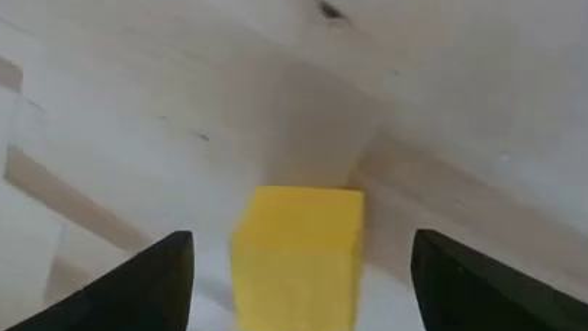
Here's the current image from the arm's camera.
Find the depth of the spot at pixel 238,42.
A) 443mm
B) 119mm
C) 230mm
B)
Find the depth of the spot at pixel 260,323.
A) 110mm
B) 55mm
A)
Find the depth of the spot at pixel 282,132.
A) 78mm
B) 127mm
B)
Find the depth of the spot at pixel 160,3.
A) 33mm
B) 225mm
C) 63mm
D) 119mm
D)
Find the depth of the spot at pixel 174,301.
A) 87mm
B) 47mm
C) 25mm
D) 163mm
A)
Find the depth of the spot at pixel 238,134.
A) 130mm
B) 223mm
A)
